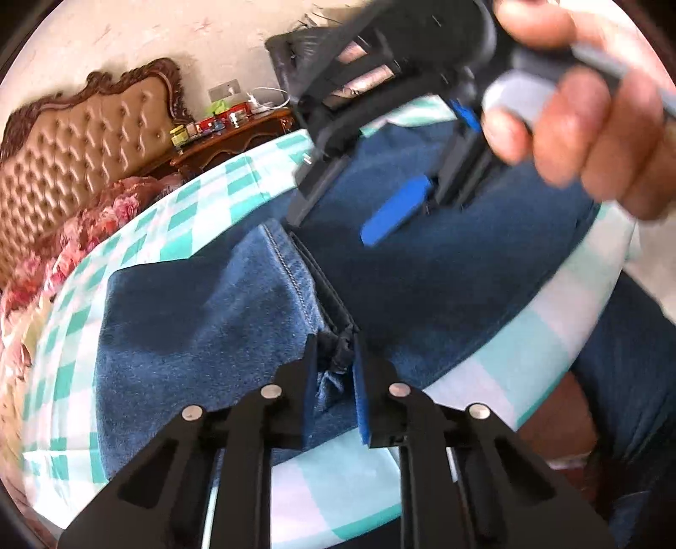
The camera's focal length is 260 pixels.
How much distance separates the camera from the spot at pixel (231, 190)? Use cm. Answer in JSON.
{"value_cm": 32.7}
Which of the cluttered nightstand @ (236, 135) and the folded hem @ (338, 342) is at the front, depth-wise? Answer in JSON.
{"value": "folded hem"}
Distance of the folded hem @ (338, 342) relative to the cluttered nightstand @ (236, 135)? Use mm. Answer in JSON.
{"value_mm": 1052}
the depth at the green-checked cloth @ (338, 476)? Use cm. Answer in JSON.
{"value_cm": 9.3}
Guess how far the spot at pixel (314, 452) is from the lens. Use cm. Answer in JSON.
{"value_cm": 10.3}
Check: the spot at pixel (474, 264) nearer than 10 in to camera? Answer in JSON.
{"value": true}
